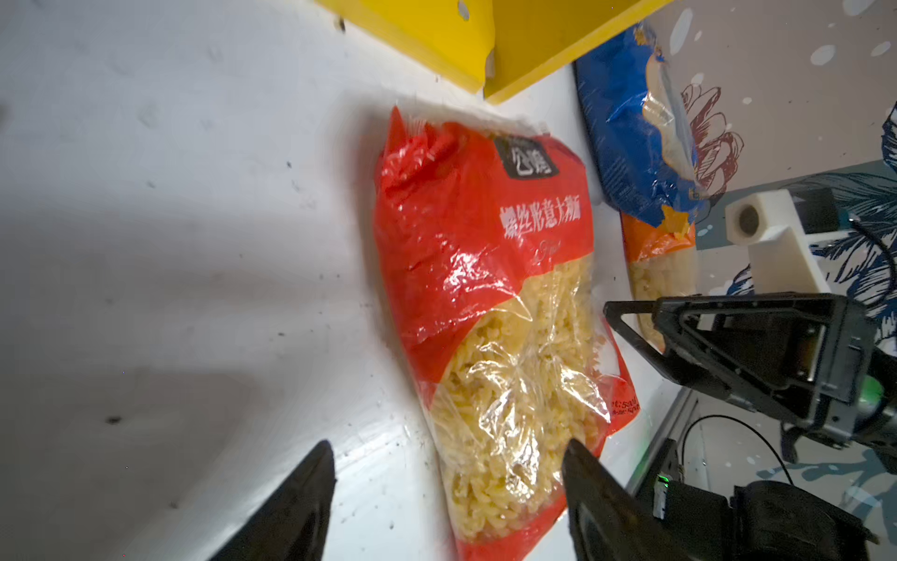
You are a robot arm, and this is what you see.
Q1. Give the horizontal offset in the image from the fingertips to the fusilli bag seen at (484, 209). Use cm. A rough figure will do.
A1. right 2 cm

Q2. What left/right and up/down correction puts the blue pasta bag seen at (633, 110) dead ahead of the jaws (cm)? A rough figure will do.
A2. right 17 cm / up 8 cm

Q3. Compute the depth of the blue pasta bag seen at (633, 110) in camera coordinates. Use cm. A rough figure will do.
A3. 29 cm

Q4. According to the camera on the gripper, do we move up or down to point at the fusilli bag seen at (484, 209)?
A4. up

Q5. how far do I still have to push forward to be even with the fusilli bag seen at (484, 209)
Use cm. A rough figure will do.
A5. 7 cm

